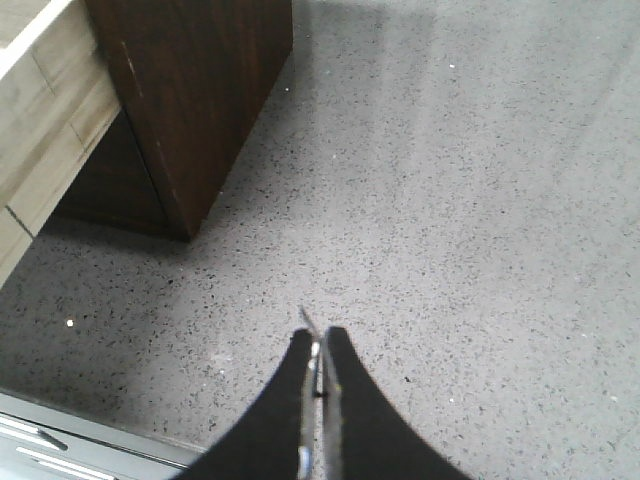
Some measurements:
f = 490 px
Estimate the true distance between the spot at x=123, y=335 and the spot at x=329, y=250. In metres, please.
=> 0.140 meters
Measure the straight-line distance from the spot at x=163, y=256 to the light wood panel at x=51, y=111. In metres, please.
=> 0.145 meters
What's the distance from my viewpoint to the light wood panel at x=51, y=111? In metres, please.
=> 0.204 meters
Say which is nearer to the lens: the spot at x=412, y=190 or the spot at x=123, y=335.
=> The spot at x=123, y=335
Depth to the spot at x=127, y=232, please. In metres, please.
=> 0.345 meters
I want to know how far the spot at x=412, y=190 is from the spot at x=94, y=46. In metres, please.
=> 0.231 meters
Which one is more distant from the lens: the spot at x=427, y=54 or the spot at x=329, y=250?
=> The spot at x=427, y=54
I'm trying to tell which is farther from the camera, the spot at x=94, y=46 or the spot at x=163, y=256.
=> The spot at x=163, y=256
